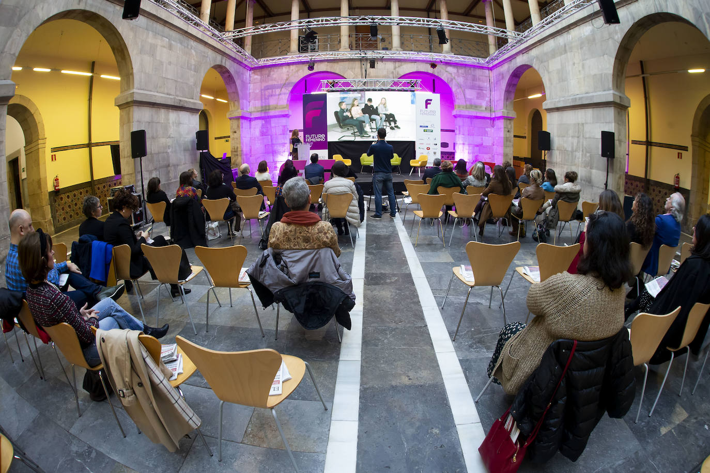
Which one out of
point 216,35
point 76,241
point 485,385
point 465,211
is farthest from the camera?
point 216,35

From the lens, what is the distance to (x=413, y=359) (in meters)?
3.21

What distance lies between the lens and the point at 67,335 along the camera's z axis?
239 cm

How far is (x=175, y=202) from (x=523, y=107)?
2010 centimetres

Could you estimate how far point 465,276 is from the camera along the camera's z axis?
378cm

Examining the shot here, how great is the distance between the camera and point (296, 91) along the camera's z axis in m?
18.4

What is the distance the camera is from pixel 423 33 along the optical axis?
19875 mm

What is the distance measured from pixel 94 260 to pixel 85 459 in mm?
1944

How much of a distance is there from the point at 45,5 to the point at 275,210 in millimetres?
4853

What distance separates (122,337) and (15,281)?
1.57m

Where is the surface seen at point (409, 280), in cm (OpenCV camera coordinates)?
(63, 50, 487)

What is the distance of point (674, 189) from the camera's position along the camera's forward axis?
34.2ft

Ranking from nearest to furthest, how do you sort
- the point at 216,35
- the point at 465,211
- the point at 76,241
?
the point at 76,241 → the point at 465,211 → the point at 216,35

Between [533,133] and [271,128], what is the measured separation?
12798 mm

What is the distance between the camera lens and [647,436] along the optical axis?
241 cm

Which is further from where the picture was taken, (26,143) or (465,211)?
(26,143)

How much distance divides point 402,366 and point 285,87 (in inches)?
583

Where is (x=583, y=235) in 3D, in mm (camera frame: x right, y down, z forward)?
(1835, -10, 3402)

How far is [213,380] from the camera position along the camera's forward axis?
213 cm

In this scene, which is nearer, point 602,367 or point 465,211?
point 602,367

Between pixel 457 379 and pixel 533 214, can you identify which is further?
pixel 533 214

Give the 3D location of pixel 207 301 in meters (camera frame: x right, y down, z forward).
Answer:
(-1.24, 0.55, 3.58)

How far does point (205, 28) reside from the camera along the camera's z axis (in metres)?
11.9
